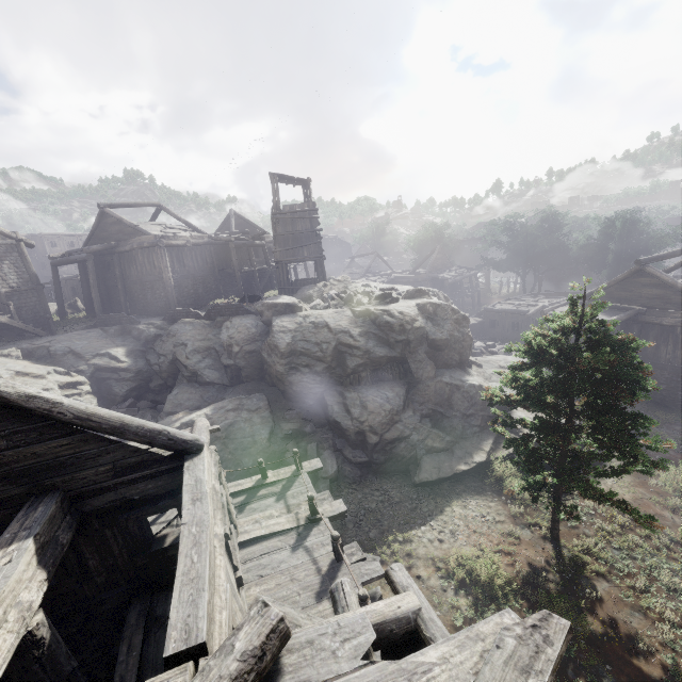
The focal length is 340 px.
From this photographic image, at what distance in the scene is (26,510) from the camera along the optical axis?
5.74 m

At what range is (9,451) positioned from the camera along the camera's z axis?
587cm

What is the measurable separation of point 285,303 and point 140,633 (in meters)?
14.2

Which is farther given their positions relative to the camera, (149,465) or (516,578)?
(516,578)

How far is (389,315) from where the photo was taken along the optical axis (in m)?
16.9

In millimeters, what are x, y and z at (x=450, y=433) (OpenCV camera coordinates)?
(4980, 4203, 15547)

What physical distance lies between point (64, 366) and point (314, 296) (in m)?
14.9

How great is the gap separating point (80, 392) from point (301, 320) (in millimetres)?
12662

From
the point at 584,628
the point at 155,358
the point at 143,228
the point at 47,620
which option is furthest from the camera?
the point at 143,228

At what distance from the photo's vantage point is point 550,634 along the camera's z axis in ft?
10.8

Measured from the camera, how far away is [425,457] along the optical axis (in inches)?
570

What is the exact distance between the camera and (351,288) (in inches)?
896

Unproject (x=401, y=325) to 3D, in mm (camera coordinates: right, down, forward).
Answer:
(2894, -743, 16391)

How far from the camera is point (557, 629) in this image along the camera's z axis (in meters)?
3.32

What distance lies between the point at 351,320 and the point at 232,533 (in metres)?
11.7

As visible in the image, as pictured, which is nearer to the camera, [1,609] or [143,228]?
[1,609]

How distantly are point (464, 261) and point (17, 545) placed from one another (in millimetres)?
63250

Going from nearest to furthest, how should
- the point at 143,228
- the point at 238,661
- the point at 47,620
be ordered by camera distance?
the point at 238,661 < the point at 47,620 < the point at 143,228

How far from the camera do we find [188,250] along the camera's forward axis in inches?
1053

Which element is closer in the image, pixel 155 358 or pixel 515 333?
pixel 155 358

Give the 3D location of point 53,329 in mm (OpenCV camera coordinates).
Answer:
(-18397, -717, 21844)

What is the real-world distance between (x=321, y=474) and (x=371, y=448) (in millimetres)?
2359

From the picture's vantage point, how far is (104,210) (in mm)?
25266
